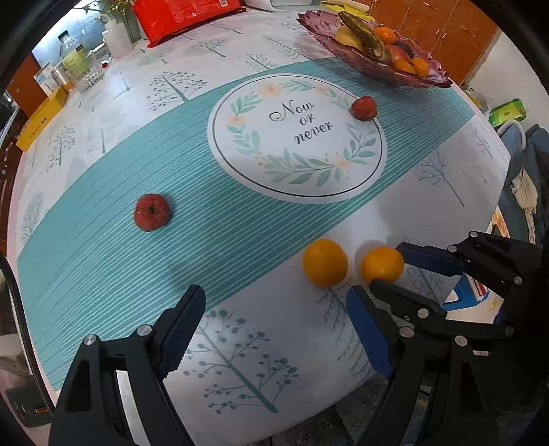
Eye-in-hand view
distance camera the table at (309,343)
Around 14.7 centimeters
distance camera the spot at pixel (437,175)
Around 19.8 centimeters
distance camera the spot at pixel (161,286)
Around 15.5 centimeters
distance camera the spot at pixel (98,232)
Around 16.4 centimeters
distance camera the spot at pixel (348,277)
Around 16.3 centimeters
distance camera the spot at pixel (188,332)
Around 8.7 centimeters
